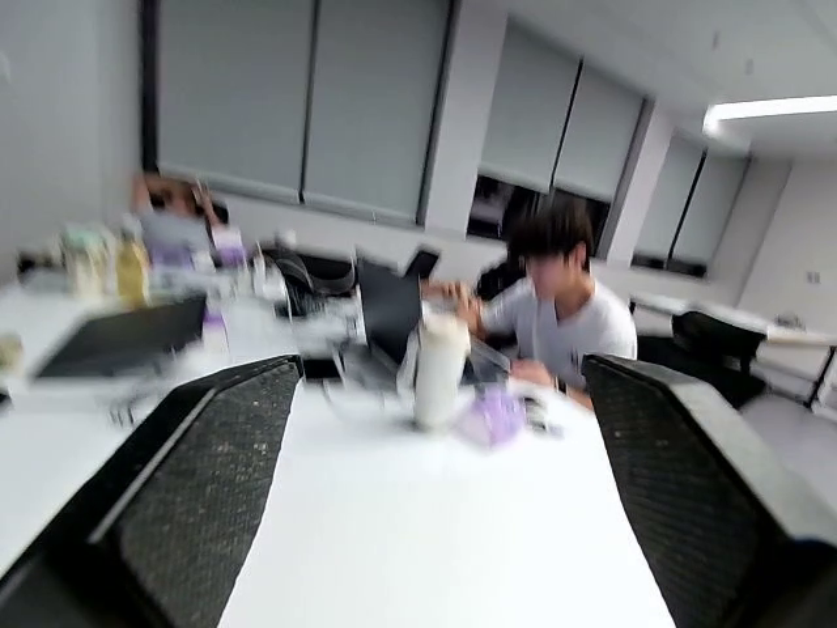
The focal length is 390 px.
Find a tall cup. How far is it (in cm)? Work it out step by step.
Location: (442, 334)
Edge pixels: (437, 429), (445, 315)
Size in the image = √((445 - 437)² + (429 - 315)²) = 114 px
Real size ≈ 19.4 cm
Distance = focal length · real size / size in the image = 390 · 19.4 / 114 = 66.4 cm
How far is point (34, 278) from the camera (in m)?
0.970
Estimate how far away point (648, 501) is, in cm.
6.9
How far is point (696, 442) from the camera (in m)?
0.058
